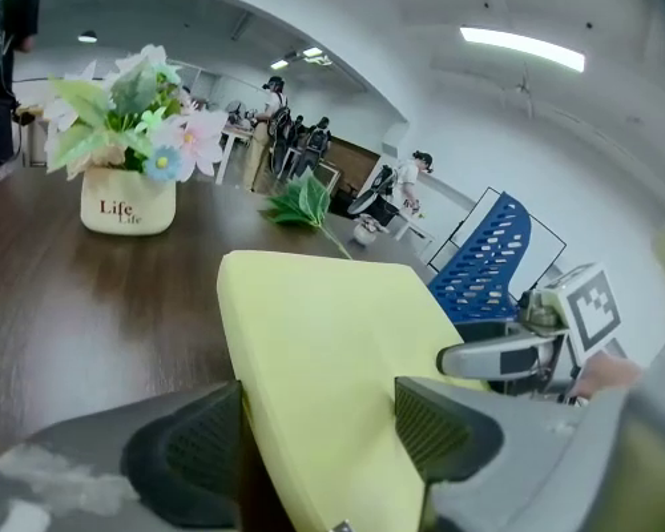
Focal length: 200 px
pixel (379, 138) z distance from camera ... 11.3 ft
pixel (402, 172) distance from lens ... 8.0 ft
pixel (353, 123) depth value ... 12.7 ft
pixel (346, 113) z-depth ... 13.1 ft
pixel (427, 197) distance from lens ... 9.7 ft
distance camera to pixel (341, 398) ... 0.3 ft
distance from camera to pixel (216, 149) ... 0.6 ft
